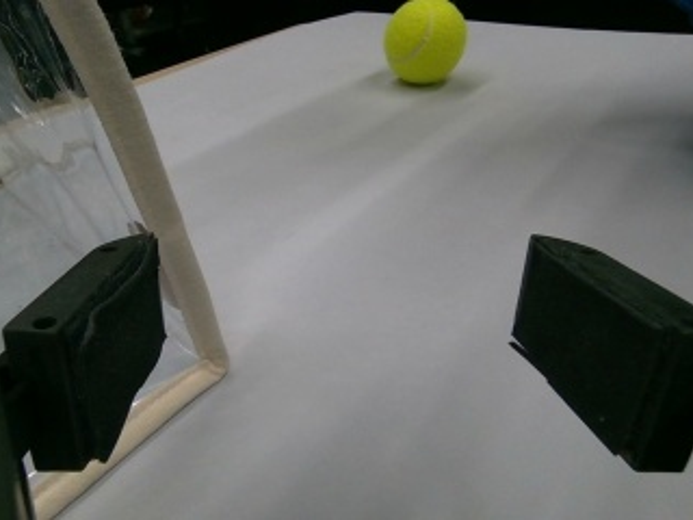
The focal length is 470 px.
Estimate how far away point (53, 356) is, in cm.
6.4
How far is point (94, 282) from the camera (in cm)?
7.6
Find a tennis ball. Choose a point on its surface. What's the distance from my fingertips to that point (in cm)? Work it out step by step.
Where the fingertips would meet: at (350, 287), depth ~ 11.2 cm
Tennis ball: at (427, 27), depth ~ 36.0 cm
Ahead = object depth - fingertip depth = 36.0 - 11.2 = 24.8 cm
Right of the fingertips ~ 8.4 cm
Down from the fingertips ~ -18.6 cm
Straight-line distance = sqrt(ahead**2 + right**2 + down**2) = sqrt(24.8**2 + 8.4**2 + (-18.6)**2) = 32.1 cm
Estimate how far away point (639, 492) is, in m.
0.13
